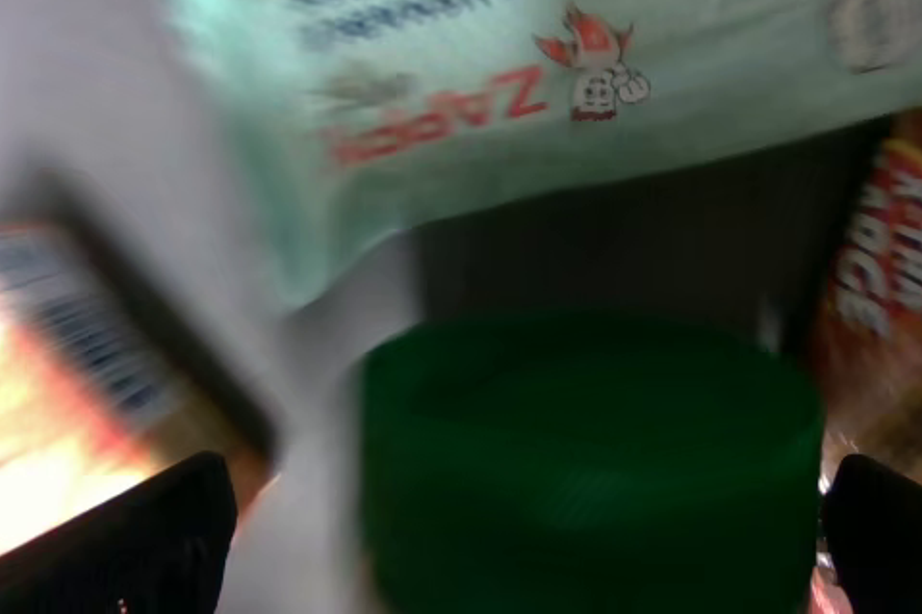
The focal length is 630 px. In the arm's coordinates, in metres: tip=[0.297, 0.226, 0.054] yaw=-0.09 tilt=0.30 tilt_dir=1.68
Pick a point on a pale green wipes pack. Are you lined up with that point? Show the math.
Pale green wipes pack: pixel (457, 66)
Spot straight below the gripper: (529, 404)
Error right in the picture ≈ -0.010 m
Error up in the picture ≈ 0.062 m
Picture right, in the arm's axes = (cos(yaw), sin(yaw)) = (cos(-0.09), sin(-0.09)) = (0.996, -0.090)
Picture up, in the arm's axes = (-sin(yaw), cos(yaw)) = (0.090, 0.996)
Move = error right · picture right + error up · picture up = -0.010 · (0.996, -0.090) + 0.062 · (0.090, 0.996) = (-0.004, 0.063) m
New position = tip + move = (0.297, 0.226) + (-0.004, 0.063) = (0.293, 0.289) m
Length of the move = √((-0.004)² + 0.063²) = 0.063 m
Lined up (within 0.02 m)? 0.063 ≥ 0.02, so no
